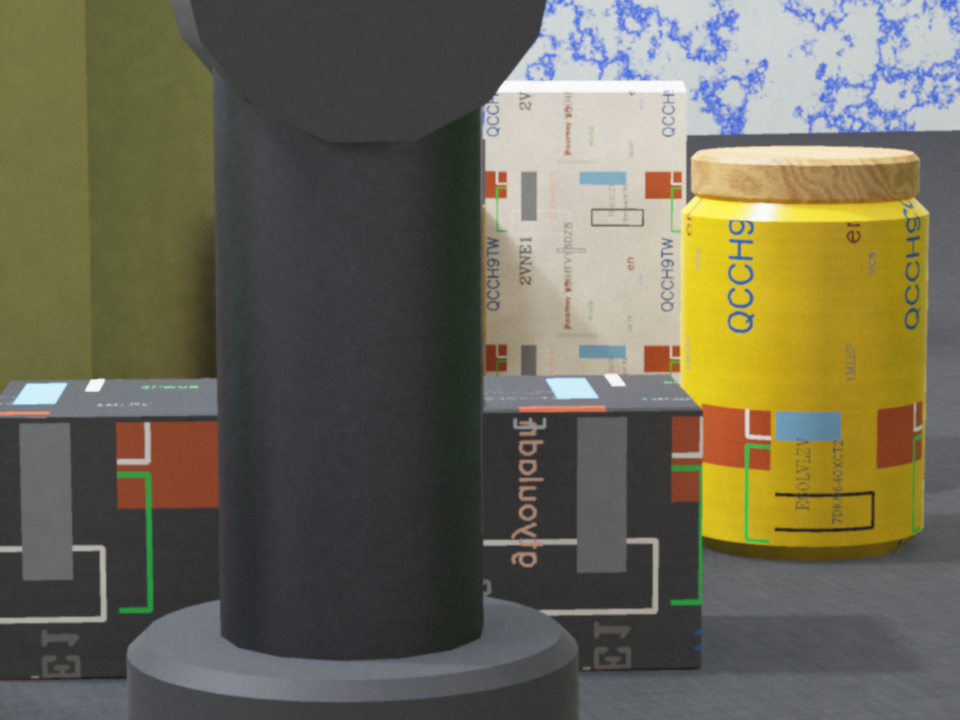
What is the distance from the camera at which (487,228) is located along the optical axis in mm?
1076

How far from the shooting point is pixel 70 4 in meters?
0.865

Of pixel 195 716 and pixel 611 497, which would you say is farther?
pixel 611 497

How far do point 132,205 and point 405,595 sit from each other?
1.004 feet

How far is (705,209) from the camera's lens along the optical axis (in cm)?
95.5

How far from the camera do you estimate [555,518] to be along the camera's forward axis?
79.3cm

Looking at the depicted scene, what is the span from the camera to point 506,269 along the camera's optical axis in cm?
107.8

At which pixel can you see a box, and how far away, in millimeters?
[584, 227], 1074 millimeters

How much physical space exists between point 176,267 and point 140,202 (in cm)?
6.4

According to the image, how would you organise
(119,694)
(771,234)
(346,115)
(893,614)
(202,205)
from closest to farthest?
(346,115) → (119,694) → (893,614) → (771,234) → (202,205)

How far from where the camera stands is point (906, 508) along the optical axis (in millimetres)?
960

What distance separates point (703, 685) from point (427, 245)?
0.610 ft

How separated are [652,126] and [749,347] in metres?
0.151

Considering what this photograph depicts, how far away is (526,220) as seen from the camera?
3.526ft

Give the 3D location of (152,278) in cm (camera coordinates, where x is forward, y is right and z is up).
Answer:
(96.6, -11.0, 2.7)

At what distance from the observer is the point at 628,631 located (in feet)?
2.618

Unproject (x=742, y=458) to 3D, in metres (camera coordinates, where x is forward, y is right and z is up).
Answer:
(0.949, 0.086, -0.032)

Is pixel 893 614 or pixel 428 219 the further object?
pixel 893 614
